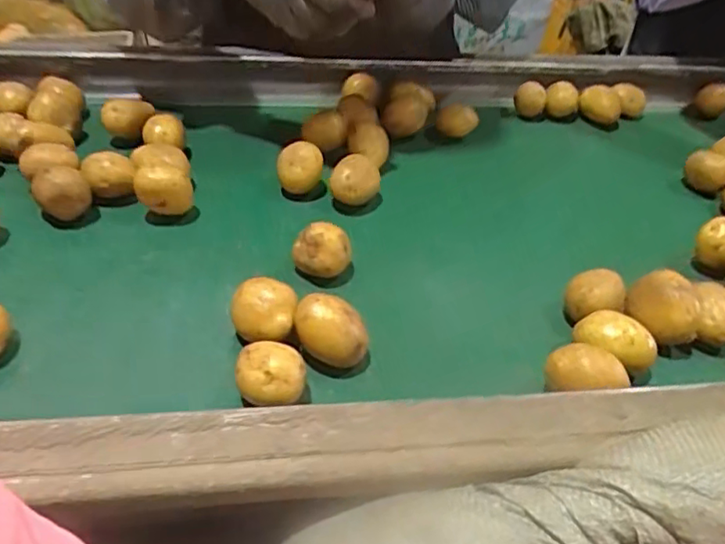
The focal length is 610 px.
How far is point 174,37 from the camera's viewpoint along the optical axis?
2.340ft

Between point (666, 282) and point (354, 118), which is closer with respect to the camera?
point (666, 282)

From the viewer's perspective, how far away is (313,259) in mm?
498

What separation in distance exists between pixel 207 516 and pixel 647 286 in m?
0.364

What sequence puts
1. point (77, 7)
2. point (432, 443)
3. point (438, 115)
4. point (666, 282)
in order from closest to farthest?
point (432, 443), point (666, 282), point (438, 115), point (77, 7)

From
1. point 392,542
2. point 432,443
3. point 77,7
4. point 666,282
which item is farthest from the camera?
point 77,7

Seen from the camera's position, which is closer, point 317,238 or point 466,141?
point 317,238

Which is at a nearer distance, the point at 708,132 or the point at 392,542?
the point at 392,542

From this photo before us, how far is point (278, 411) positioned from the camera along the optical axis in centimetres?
34.4

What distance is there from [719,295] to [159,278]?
45.2 centimetres

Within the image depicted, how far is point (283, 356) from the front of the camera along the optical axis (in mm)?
394

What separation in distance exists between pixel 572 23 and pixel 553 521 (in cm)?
184.1

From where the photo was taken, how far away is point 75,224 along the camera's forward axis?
0.531 metres

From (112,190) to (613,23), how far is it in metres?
1.689

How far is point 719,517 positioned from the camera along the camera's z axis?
0.966 feet

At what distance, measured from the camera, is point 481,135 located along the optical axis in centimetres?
74.0

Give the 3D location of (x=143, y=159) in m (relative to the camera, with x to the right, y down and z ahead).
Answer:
(-0.203, -0.105, 0.570)

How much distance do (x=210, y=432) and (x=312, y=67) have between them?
50.5 centimetres

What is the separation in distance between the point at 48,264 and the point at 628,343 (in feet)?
1.510

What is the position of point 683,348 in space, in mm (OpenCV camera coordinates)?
(247, 59, 474)

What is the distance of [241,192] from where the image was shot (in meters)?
0.625

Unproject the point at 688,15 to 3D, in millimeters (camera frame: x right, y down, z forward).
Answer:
(463, -364, 874)

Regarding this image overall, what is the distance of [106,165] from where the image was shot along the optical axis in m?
0.559
